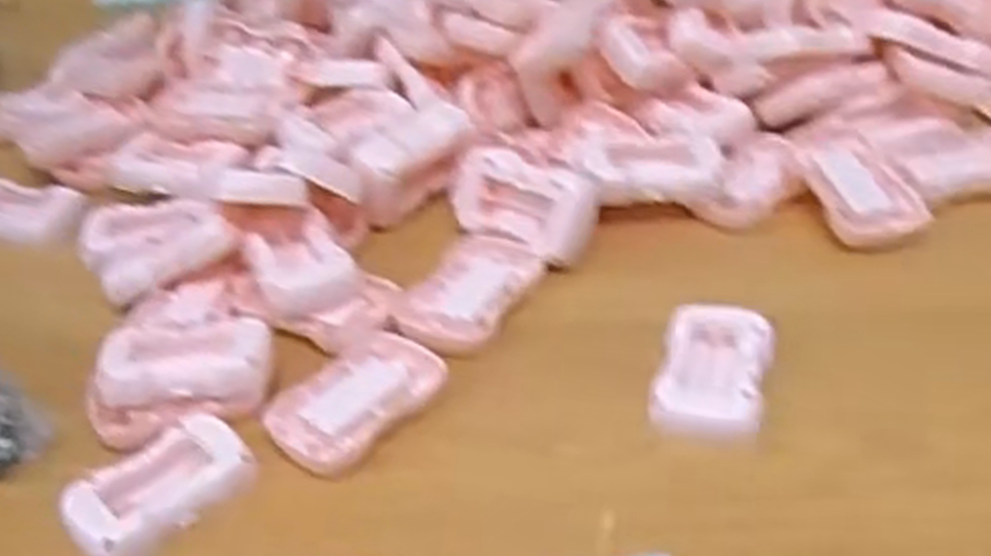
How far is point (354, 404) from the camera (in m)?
0.557
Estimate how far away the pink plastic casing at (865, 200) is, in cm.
65.8
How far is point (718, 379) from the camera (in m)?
0.550
